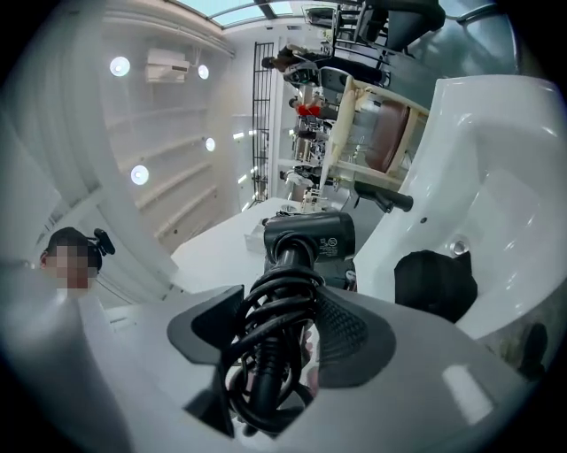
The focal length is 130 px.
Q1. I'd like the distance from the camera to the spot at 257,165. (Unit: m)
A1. approx. 6.19 m

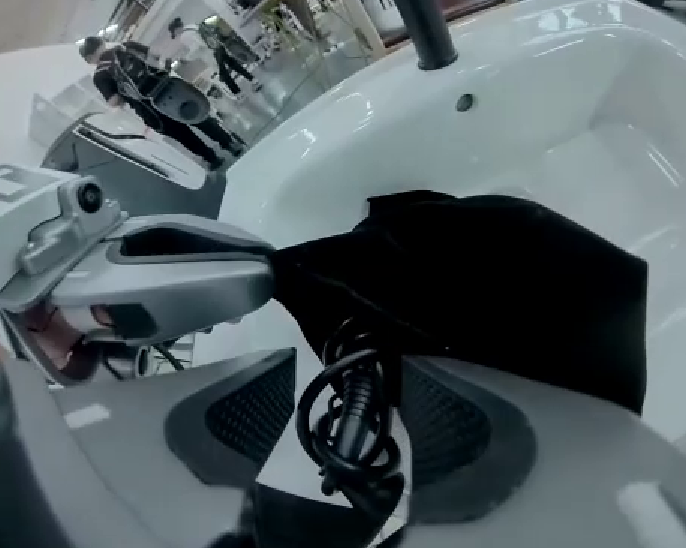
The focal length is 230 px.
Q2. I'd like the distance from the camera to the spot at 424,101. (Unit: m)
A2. approx. 0.18 m

